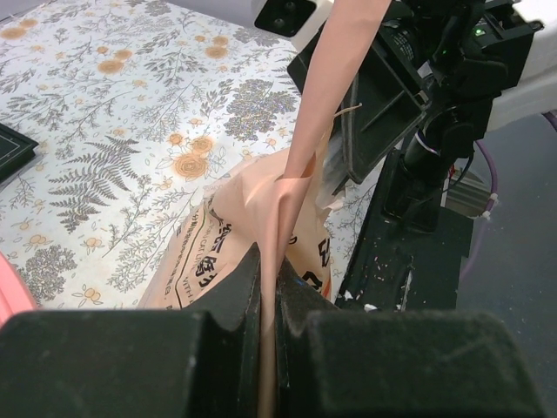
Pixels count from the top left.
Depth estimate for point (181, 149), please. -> 18.5in
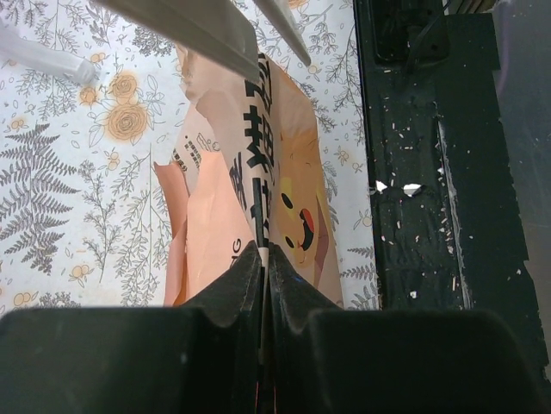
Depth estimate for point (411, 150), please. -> 12.2in
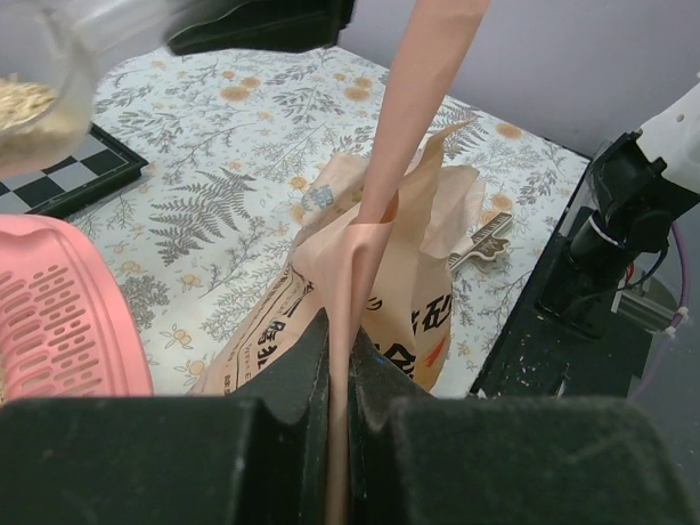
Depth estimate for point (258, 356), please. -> 6.0in
